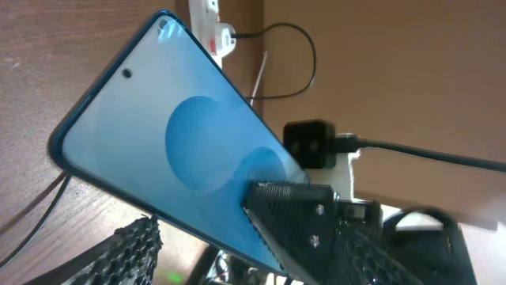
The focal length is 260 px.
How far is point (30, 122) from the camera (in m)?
0.210
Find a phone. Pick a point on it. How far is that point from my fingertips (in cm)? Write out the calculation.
Where the fingertips would meet: at (251, 234), depth ≈ 9.5 cm
Phone: at (162, 137), depth ≈ 10.1 cm
Ahead = object depth - fingertip depth = 10.1 - 9.5 = 0.6 cm
Right of the fingertips ≈ -3.5 cm
Down from the fingertips ≈ -3.6 cm
Distance = √(ahead² + right² + down²) = √(0.6² + (-3.5)² + (-3.6)²) = 5.1 cm
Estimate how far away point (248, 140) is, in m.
0.143
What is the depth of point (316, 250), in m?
0.160
